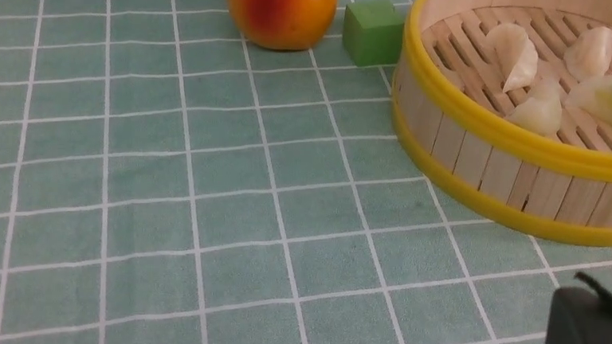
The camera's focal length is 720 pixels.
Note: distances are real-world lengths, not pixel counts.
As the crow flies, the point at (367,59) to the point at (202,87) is 12.4 cm.
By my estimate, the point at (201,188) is 43.0 cm from the camera.
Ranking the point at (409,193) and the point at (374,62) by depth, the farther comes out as the point at (374,62).
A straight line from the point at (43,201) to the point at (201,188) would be 8.7 cm long.
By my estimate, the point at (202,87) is 50.0 cm from the camera.
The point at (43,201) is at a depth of 41.1 cm.
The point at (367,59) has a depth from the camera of 53.1 cm.
